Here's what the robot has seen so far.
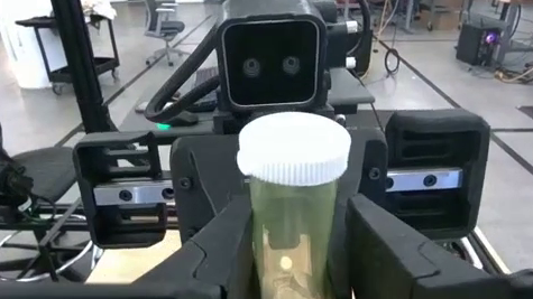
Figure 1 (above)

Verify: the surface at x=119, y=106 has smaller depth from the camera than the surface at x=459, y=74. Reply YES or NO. YES
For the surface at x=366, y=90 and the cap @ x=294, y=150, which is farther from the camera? The surface at x=366, y=90
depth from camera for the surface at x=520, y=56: 4.81 m
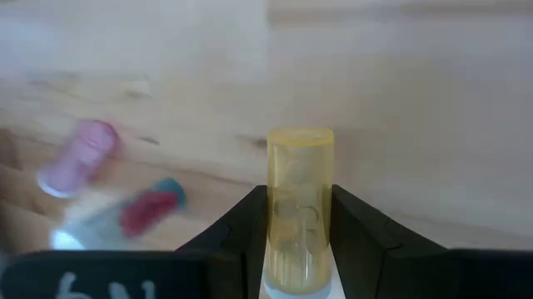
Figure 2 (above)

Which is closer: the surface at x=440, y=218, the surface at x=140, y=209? The surface at x=440, y=218
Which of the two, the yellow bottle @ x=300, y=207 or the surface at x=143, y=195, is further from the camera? The surface at x=143, y=195
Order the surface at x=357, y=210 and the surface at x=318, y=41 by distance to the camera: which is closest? The surface at x=357, y=210
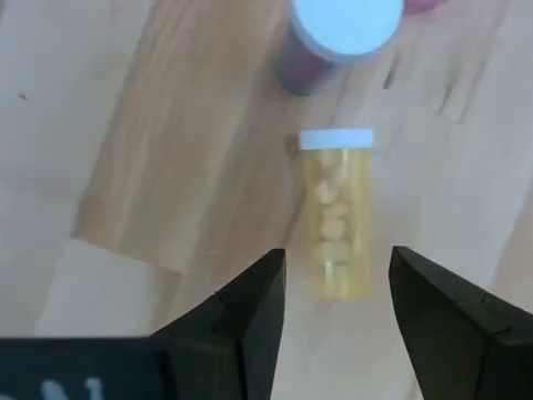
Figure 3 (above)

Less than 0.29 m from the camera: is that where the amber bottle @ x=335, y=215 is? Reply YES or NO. YES
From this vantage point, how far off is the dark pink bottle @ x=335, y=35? 0.08 m
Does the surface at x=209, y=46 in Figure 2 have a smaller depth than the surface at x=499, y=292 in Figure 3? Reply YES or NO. YES
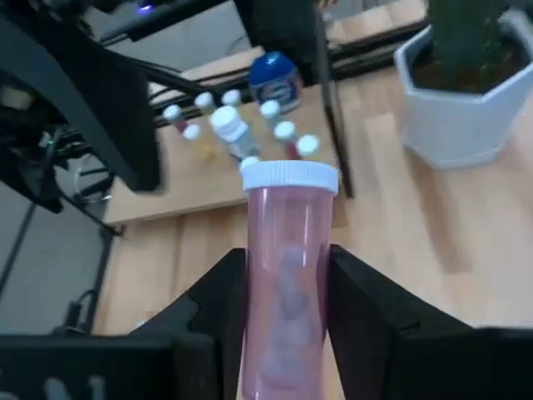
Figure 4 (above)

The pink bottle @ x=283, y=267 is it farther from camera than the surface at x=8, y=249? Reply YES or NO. NO
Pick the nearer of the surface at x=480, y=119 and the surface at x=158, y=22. The surface at x=480, y=119
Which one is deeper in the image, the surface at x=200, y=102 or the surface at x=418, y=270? The surface at x=200, y=102
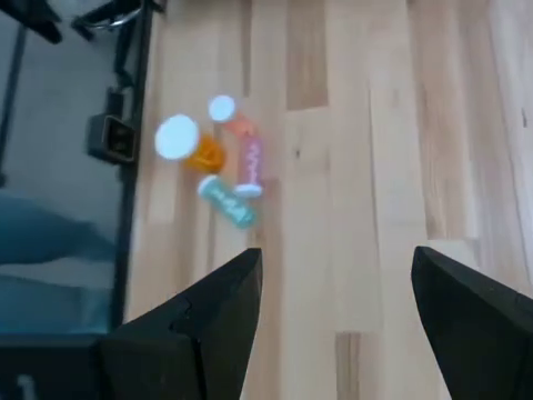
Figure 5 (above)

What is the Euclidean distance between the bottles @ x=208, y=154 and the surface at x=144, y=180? 0.11 m
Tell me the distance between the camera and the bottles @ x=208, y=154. 0.38 m
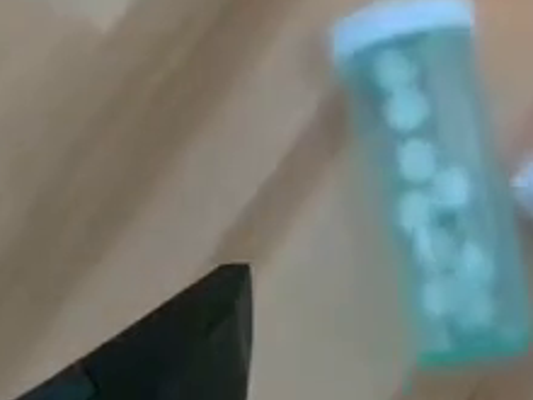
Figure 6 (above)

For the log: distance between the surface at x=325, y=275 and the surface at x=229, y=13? 0.06 m
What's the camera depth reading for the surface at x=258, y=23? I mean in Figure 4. 0.53 m
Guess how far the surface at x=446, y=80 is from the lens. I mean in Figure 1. 4.56 m
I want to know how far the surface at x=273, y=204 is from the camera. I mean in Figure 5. 0.37 m
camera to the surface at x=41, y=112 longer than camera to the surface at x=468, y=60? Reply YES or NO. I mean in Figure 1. NO
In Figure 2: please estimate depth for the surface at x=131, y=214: 0.14 m
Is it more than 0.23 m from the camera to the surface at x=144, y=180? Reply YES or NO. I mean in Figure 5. YES
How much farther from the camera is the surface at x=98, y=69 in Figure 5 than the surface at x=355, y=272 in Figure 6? 1.47 m
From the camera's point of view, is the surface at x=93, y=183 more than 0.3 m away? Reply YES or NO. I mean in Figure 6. NO
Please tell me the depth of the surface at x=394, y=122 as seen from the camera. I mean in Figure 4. 0.56 m
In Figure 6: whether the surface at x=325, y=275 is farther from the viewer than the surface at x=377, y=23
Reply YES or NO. YES
